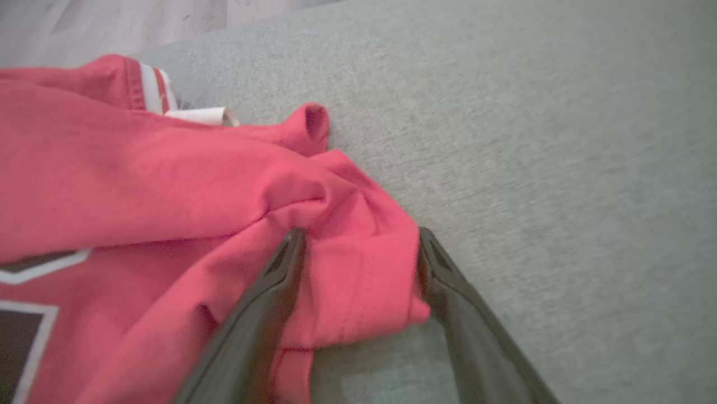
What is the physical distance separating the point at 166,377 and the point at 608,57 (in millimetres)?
247

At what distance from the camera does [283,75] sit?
0.544 ft

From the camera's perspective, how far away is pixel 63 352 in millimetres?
72

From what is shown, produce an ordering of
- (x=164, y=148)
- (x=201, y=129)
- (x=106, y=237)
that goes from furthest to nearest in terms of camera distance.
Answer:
(x=201, y=129) → (x=164, y=148) → (x=106, y=237)

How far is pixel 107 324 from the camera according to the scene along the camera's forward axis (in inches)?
3.07

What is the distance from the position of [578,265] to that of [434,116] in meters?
0.089

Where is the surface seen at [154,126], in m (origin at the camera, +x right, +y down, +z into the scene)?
(-0.087, -0.037, 0.114)

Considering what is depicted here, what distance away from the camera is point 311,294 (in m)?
0.093

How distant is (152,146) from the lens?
4.08 inches

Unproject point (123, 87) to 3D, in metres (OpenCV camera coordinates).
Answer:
(-0.114, -0.062, 0.128)

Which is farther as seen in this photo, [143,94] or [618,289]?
[143,94]

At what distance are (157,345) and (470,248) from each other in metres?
0.104

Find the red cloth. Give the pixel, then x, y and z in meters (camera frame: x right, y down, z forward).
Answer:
[347,263], at (-0.004, 0.017, 0.096)

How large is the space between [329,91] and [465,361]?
0.143m

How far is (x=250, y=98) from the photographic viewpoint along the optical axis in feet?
0.516

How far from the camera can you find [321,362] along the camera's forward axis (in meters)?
0.091

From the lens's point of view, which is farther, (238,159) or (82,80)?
(82,80)

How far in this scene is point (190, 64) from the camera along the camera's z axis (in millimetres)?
186
